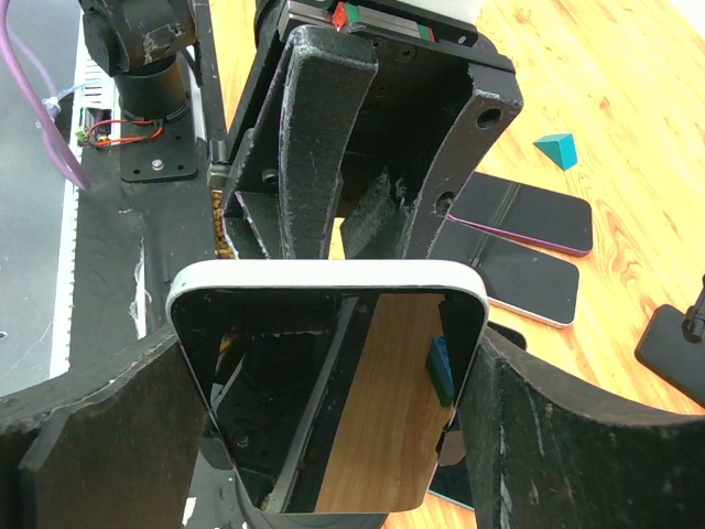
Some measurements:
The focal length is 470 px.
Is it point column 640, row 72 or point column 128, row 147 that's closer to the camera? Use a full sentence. In the depth comparison of point column 640, row 72 and point column 128, row 147, the closer one is point column 128, row 147.
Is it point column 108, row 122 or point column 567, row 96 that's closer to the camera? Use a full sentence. In the depth comparison of point column 108, row 122 and point column 567, row 96, the closer one is point column 108, row 122.
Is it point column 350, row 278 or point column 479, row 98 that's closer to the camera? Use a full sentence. In the depth comparison of point column 350, row 278 and point column 479, row 98, the closer one is point column 350, row 278.
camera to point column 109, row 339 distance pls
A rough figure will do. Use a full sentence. Looking through the camera, point column 109, row 339 is about 362 mm away.
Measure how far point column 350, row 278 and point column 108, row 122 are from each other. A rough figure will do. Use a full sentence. From point column 350, row 278 to point column 108, row 122 it is 477 mm.
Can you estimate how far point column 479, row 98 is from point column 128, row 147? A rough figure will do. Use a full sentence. Point column 128, row 147 and point column 479, row 98 sit about 417 mm from each other.
